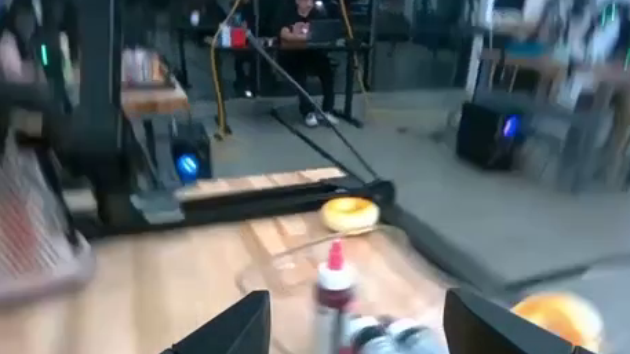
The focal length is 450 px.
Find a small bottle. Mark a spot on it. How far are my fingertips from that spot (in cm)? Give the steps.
Where the fingertips would meet: pixel (369, 317), depth ≈ 10.9 cm
Small bottle: pixel (335, 281), depth ≈ 37.5 cm
Ahead = object depth - fingertip depth = 37.5 - 10.9 = 26.6 cm
Right of the fingertips ≈ -0.2 cm
Down from the fingertips ≈ 1.5 cm
Total distance = √(ahead² + right² + down²) = √(26.6² + (-0.2)² + 1.5²) = 26.6 cm
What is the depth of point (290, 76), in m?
4.563
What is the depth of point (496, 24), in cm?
347.7
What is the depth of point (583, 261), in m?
2.397
